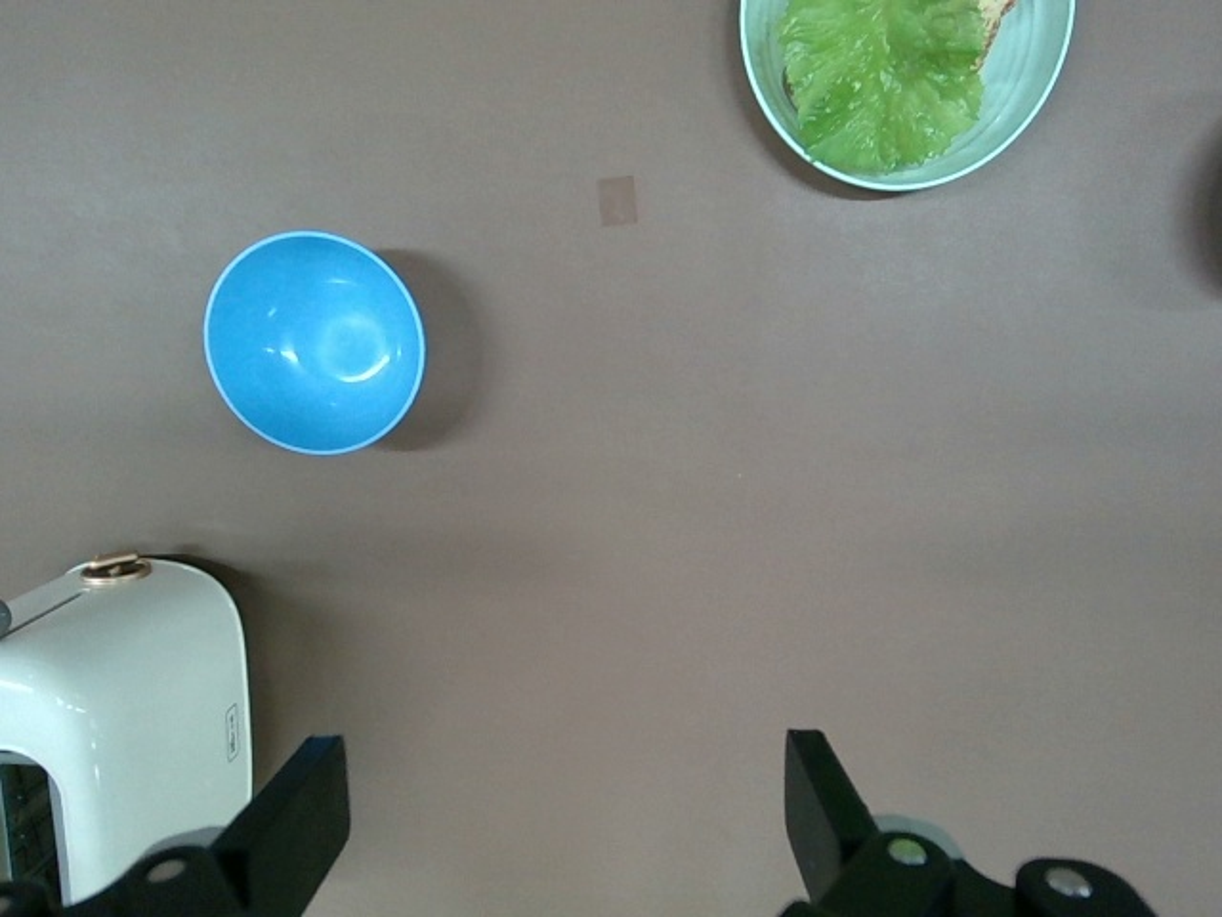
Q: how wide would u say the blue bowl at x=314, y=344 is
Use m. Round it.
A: 0.14 meters.
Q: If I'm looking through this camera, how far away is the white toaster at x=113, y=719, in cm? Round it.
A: 41 centimeters.
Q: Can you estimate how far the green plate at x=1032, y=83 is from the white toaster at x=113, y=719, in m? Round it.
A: 0.65 meters.
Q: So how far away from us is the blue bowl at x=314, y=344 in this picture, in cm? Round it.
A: 49 centimeters.
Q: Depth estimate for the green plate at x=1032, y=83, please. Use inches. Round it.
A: 18 inches.
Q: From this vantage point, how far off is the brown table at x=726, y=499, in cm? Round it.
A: 52 centimeters.
